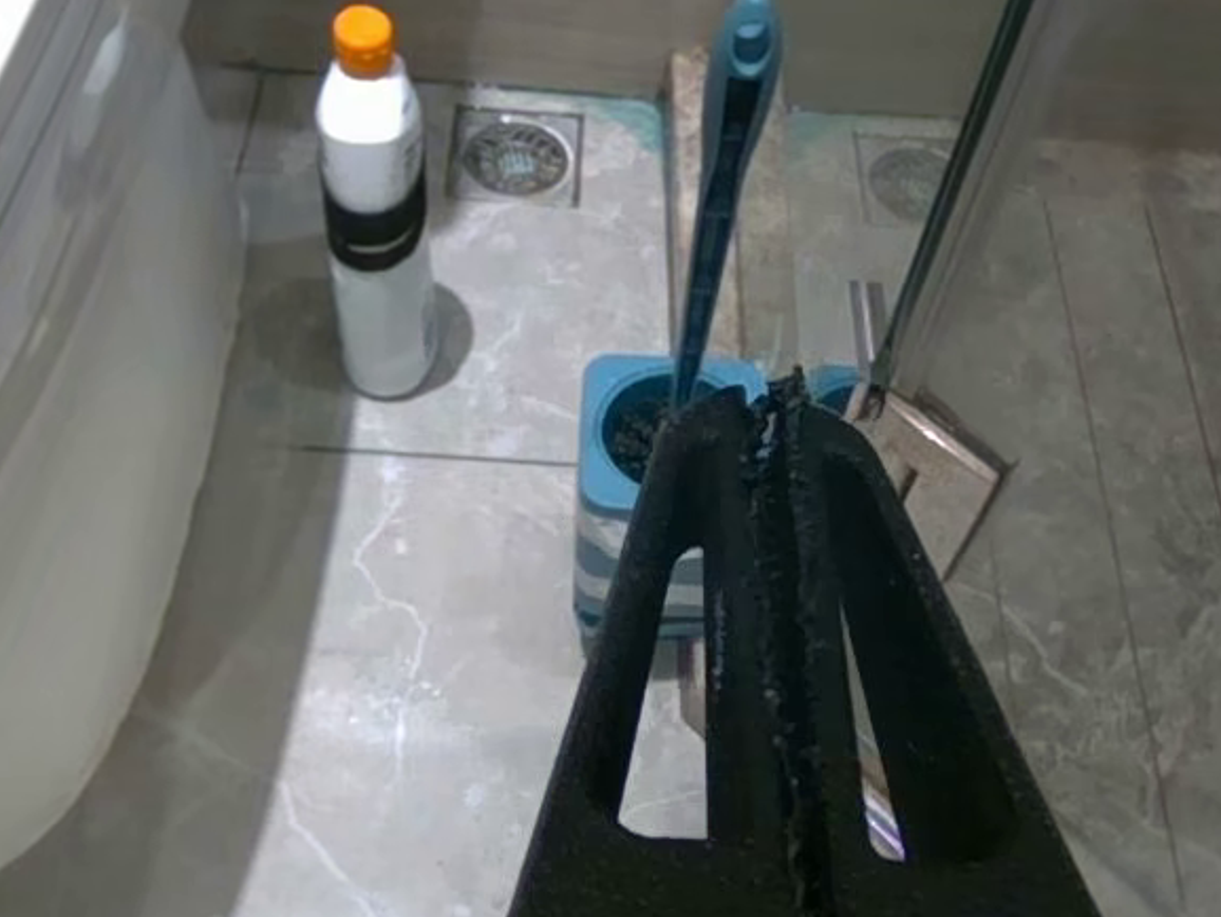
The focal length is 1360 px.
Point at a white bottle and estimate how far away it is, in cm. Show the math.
Pixel: (374, 231)
Edges: (322, 206), (427, 196)
Apparent size = sqrt((427 - 322)**2 + (206 - 196)**2) = 105 px
Real size ~ 6.0 cm
Distance from the camera = focal length * real size / apparent size = 1360 * 6.0 / 105 = 77.7 cm
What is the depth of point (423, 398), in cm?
91.3
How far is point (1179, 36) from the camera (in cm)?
37.8
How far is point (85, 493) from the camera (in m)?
0.723
